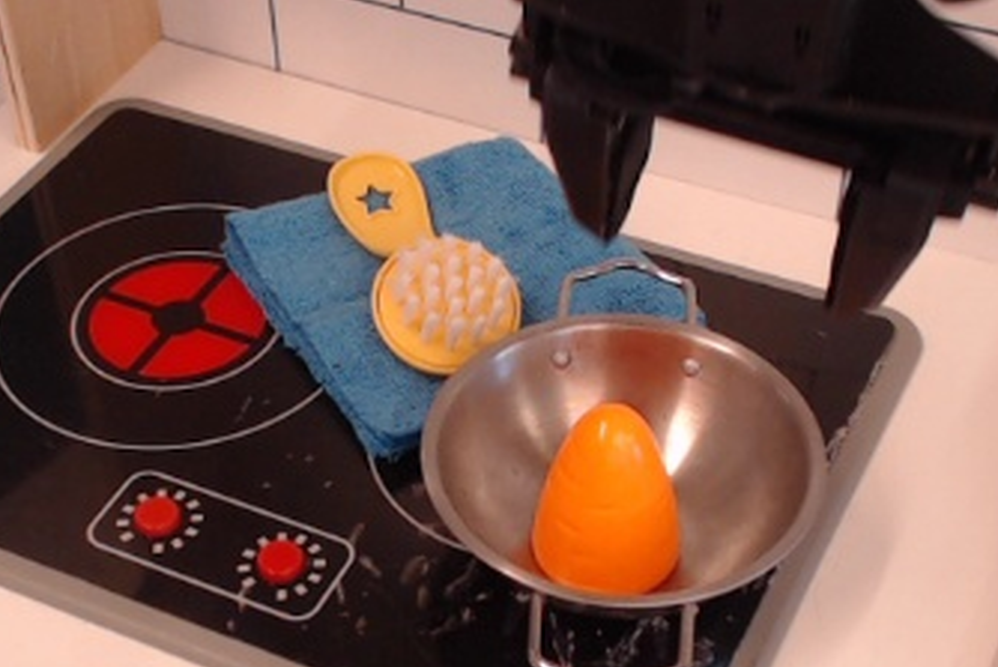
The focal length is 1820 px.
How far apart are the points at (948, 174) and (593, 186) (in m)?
0.074
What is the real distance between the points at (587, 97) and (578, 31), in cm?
1.3
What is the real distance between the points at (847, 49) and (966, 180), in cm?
3.5
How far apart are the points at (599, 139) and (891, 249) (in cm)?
6.2
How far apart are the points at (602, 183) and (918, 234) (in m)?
0.065
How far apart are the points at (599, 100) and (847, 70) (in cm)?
4.9
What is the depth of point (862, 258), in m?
0.365
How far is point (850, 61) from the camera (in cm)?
33.5
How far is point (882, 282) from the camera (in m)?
0.370
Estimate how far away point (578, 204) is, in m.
0.385
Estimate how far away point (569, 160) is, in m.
0.370
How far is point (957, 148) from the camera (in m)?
0.340
